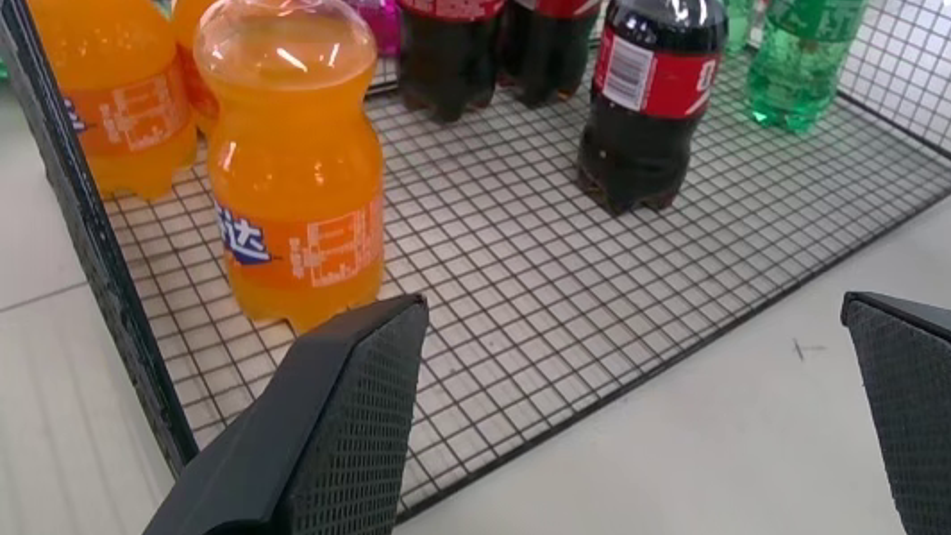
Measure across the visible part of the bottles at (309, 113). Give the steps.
Real size ≈ 4.8 cm
Endpoints: (214, 126), (363, 107)
Size in pixels = sqrt((363 - 214)^2 + (126 - 107)^2) = 150 px
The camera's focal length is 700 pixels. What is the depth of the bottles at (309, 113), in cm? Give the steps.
Depth = focal length * real size / size in pixels = 700 * 4.8 / 150 = 22.4 cm
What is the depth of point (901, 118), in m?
0.53
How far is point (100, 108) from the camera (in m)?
0.29
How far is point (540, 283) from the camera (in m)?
0.34
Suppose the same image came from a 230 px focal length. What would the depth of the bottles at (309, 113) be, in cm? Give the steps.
Depth = focal length * real size / size in pixels = 230 * 4.8 / 150 = 7.4 cm
